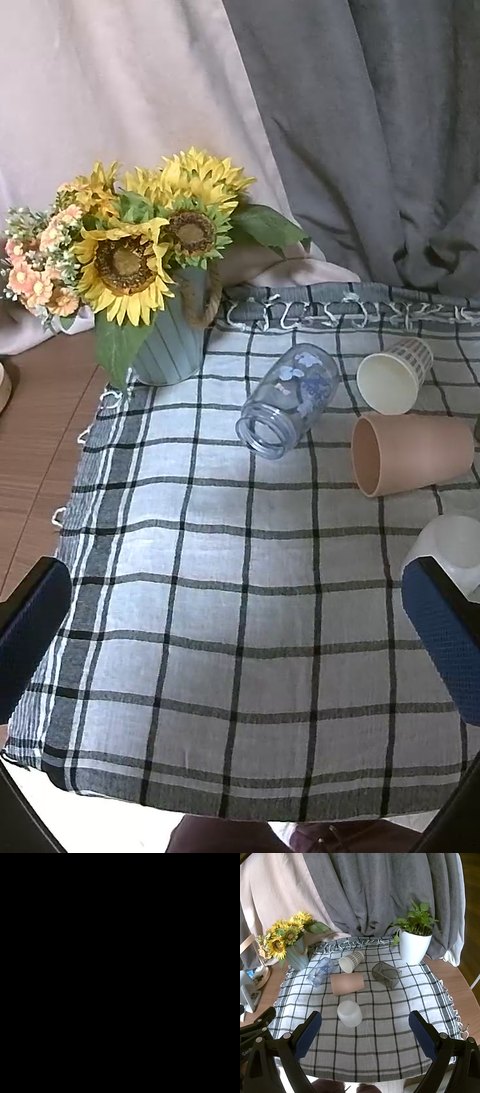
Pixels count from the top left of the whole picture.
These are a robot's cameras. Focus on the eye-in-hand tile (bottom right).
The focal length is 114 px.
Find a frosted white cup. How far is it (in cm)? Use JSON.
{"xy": [349, 1013], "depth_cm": 28.5}
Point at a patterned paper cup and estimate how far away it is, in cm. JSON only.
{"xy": [351, 961], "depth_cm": 43.2}
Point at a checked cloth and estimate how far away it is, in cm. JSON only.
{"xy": [381, 1037], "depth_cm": 29.3}
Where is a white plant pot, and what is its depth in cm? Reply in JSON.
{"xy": [414, 947], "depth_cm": 40.6}
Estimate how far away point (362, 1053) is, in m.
0.264
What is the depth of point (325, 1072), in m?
0.224
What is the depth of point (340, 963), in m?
0.470
